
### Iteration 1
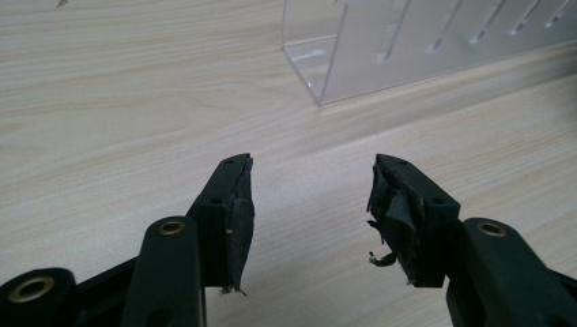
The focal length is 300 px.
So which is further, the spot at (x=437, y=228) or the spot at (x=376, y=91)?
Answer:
spot at (x=376, y=91)

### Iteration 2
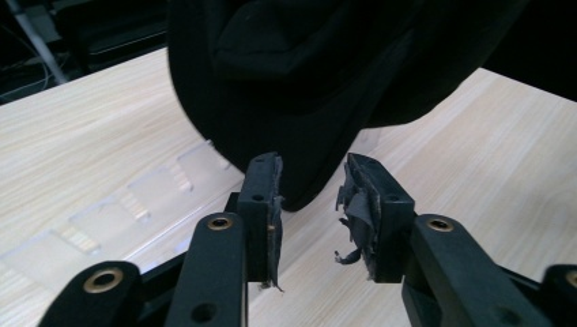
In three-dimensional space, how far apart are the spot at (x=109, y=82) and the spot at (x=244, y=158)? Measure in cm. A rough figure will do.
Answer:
31

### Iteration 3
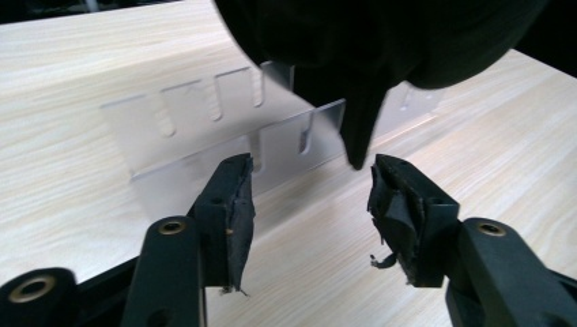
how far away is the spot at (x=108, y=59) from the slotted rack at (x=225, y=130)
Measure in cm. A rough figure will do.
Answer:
20
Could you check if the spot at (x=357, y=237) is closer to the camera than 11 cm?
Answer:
No.
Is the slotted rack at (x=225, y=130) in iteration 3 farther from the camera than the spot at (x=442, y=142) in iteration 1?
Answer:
Yes.
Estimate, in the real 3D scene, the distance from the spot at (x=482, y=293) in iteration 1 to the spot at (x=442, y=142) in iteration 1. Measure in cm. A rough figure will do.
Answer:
15
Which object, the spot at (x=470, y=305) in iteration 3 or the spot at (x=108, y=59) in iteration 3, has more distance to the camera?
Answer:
spot at (x=108, y=59) in iteration 3
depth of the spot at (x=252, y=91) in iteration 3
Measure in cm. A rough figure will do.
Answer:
23
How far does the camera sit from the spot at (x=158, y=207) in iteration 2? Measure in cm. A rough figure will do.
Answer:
23
